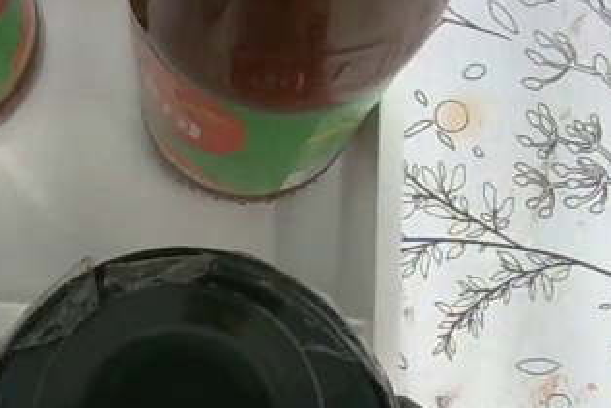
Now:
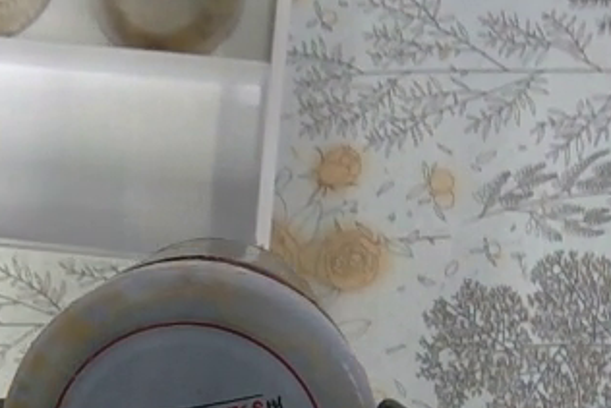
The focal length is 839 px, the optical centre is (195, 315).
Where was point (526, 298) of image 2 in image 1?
out of view
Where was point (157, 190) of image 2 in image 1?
out of view
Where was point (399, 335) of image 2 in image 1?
out of view
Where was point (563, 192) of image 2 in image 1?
out of view
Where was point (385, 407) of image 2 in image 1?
on the gripper
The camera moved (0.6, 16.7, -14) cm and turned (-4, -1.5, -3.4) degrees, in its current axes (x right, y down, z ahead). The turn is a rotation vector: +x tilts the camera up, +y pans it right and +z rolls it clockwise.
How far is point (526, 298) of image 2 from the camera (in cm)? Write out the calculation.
Match in image 1: out of view, so can't triangulate
Depth ≈ 36.0 cm
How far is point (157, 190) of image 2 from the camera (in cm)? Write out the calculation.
Match in image 1: out of view, so can't triangulate
Depth ≈ 35.9 cm
